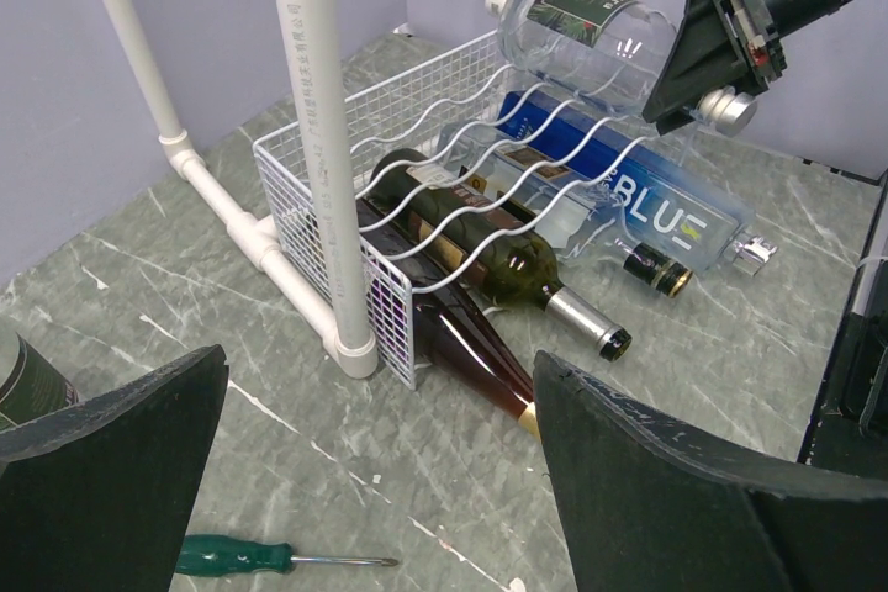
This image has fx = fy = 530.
If this photo were flipped upside down, would the dark green bottle at pixel (511,271) appear above the white pipe at pixel (322,79)?
Options: yes | no
-> yes
Which side of the dark green bottle at pixel (511,271) would I tap, right or left as seen in the image, to move it closer to the green screwdriver at pixel (217,555)?
Options: left | right
-> right
Using column numbers that increase to the right, is the column of the dark green bottle at pixel (511,271) the bigger number compared with the green screwdriver at pixel (217,555)?
Options: no | yes
-> yes
Of the dark green bottle at pixel (511,271) and the white pipe at pixel (322,79), is the white pipe at pixel (322,79) the one that isn't nearer the camera?
Options: yes | no
-> no
With pixel rows counted downward from the top edge, which has the smaller row number, the dark green bottle at pixel (511,271) or the white pipe at pixel (322,79)?
Options: the white pipe | the dark green bottle
-> the white pipe
